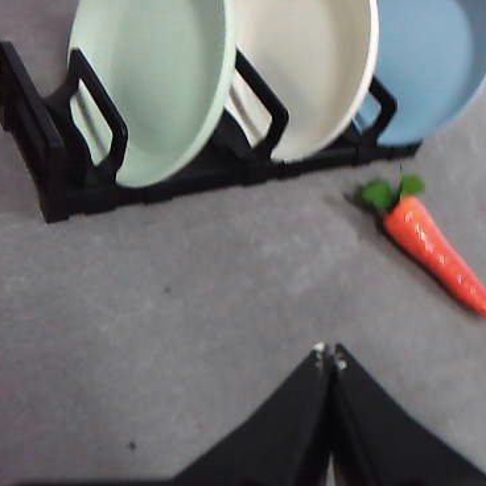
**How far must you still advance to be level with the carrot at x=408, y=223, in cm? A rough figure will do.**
40 cm

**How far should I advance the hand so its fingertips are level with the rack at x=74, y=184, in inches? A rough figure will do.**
13 in

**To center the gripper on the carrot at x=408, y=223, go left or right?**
right

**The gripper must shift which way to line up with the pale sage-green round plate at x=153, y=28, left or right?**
left

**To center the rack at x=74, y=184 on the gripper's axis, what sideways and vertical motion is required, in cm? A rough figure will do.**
20 cm left, 5 cm down

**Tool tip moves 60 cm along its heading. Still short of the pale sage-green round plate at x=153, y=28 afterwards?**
no

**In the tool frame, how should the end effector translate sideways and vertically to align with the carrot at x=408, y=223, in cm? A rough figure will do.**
7 cm right, 10 cm down

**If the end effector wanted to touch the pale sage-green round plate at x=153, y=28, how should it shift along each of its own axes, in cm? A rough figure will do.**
14 cm left, 6 cm up, 41 cm forward

